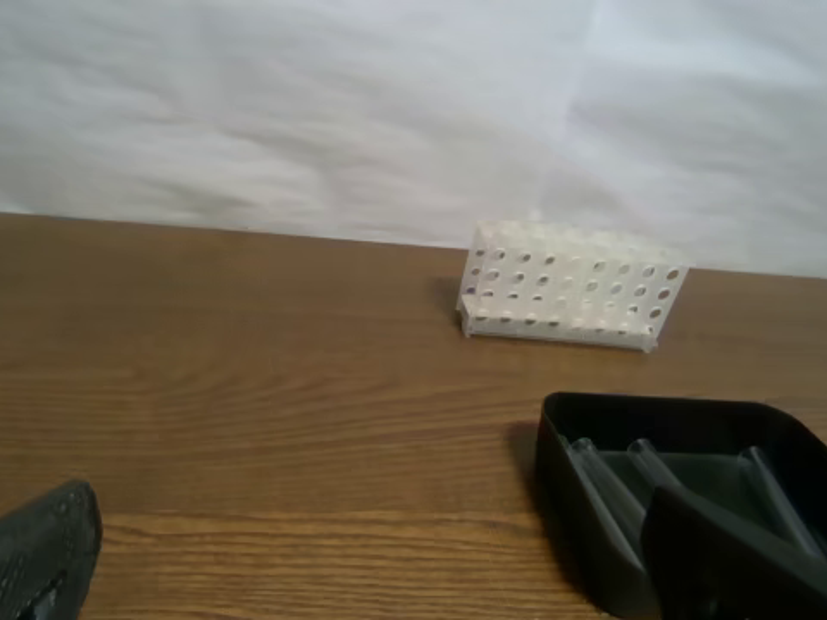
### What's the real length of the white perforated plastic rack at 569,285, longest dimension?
Roughly 7.7 in.

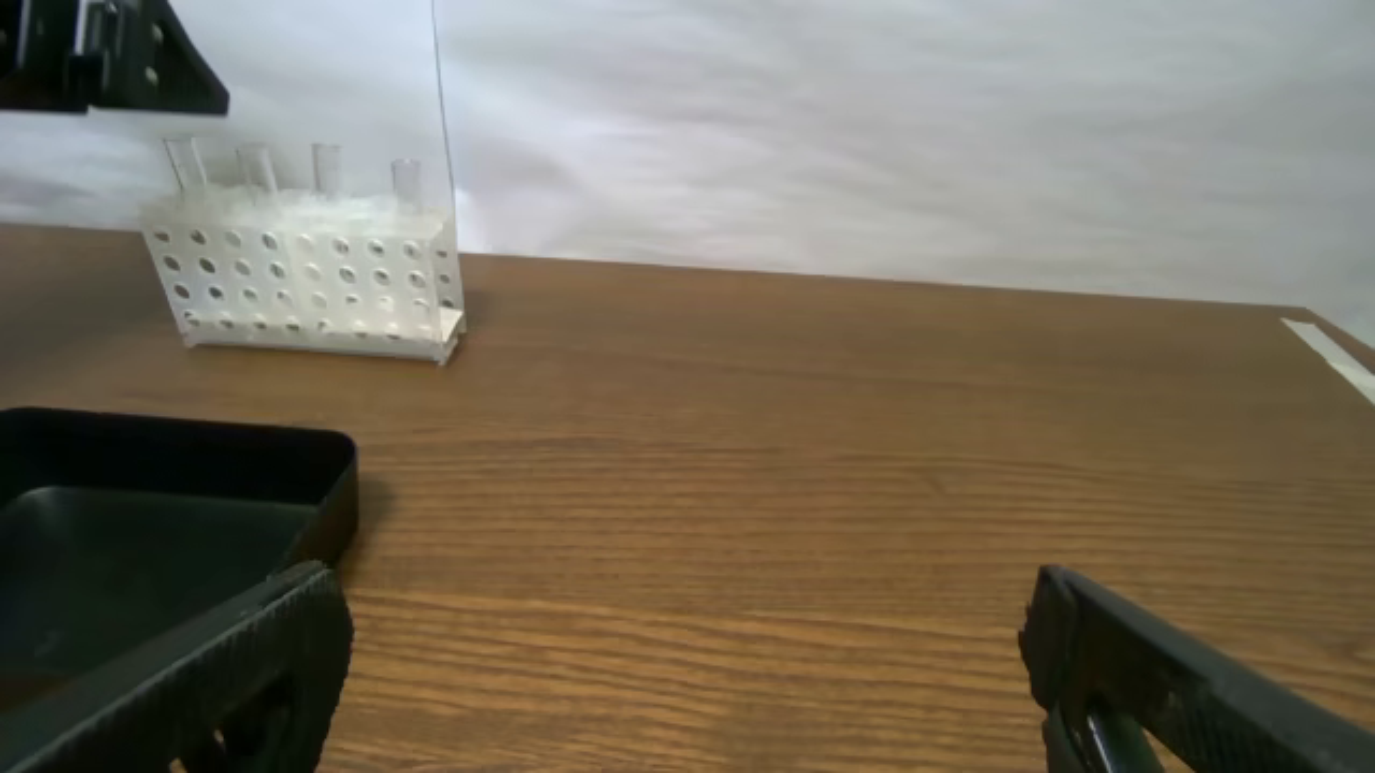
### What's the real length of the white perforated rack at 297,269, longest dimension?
Roughly 7.3 in.

